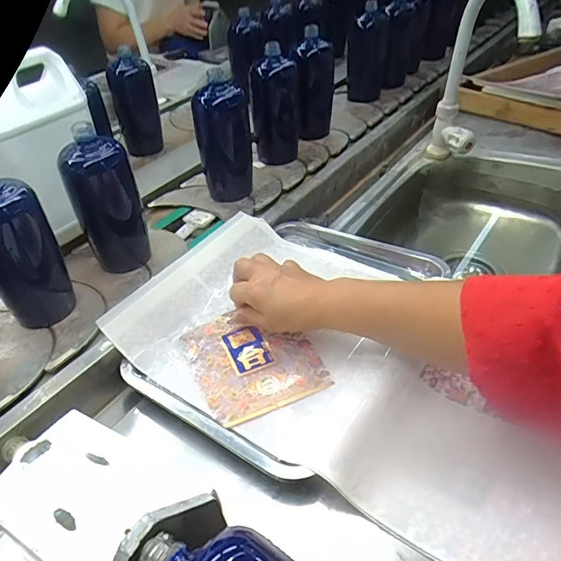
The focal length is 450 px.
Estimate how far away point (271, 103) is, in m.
0.781
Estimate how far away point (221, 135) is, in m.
0.690
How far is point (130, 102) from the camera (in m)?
0.864
